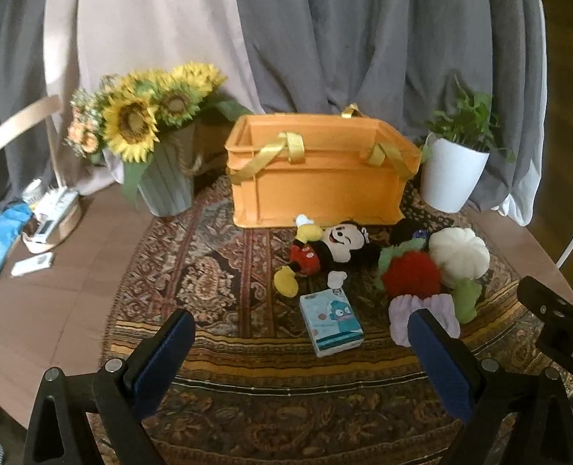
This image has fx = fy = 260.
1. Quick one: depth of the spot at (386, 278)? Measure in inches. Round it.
The camera is 12 in from the spot at (386, 278).
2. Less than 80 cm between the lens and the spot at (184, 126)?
yes
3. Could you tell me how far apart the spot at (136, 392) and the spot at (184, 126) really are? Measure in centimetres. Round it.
Close to 39 cm.
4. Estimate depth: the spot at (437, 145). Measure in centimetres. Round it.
Somewhere near 41 cm.
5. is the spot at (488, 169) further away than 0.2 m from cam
yes
